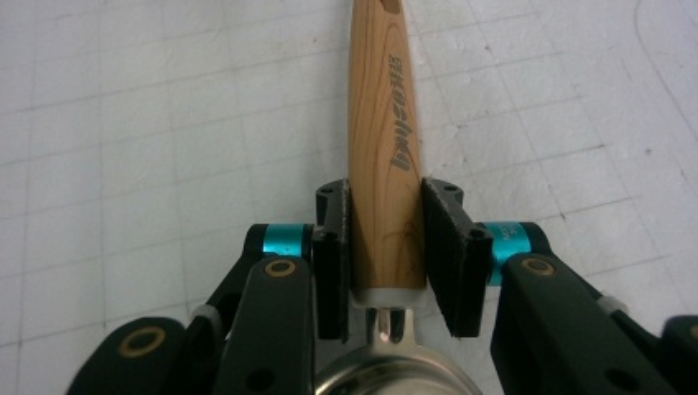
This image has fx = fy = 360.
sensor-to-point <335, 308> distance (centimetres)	7.2
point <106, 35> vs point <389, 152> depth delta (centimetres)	4.9
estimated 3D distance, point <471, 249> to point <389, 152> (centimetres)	3.3
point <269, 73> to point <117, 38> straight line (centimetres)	6.2
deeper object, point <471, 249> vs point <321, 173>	point <321, 173>
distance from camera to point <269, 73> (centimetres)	13.1
